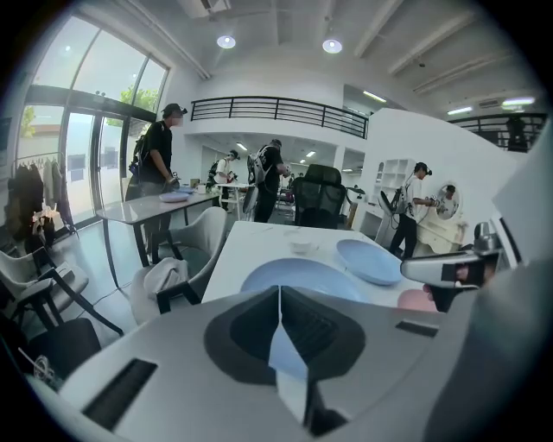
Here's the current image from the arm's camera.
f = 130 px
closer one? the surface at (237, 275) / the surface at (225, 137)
The surface at (237, 275) is closer.
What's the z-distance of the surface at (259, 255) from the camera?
About 36.2 centimetres.
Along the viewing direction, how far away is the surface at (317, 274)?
It's about 30.4 centimetres away.
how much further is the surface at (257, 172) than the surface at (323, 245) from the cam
113.8 centimetres farther.
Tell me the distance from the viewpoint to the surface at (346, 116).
Roughly 326.7 centimetres from the viewpoint.
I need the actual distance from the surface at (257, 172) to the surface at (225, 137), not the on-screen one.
I'd say 437.5 centimetres.
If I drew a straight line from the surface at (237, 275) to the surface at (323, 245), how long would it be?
~34.3 centimetres
